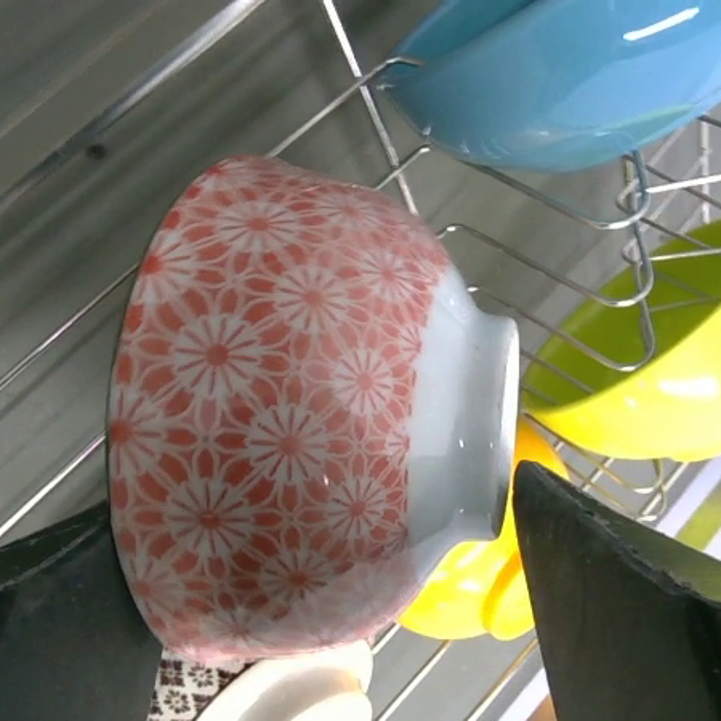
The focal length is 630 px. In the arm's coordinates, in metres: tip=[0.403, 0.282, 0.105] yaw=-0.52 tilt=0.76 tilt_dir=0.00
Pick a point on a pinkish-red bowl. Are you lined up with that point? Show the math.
Pinkish-red bowl: pixel (279, 402)
Going straight down, the gripper lands at: (194, 354)
Error right in the image ≈ -0.034 m (measured in the arm's xy plane; from this camera angle, the point appears right of the landing spot)
Error up in the image ≈ 0.045 m (measured in the arm's xy plane; from this camera angle, the point appears below the landing spot)
Image right, in the arm's axes = (cos(yaw), sin(yaw)) = (cos(-0.52), sin(-0.52)) = (0.868, -0.497)
Image up, in the arm's axes = (-sin(yaw), cos(yaw)) = (0.497, 0.868)
Move = error right × image right + error up × image up = -0.034 × (0.868, -0.497) + 0.045 × (0.497, 0.868) = (-0.007, 0.056) m
Target = tip + move = (0.403, 0.282) + (-0.007, 0.056) = (0.396, 0.338) m
Distance to move = √((-0.007)² + 0.056²) = 0.056 m
Lined up (within 0.02 m)? 0.056 ≥ 0.02, so no
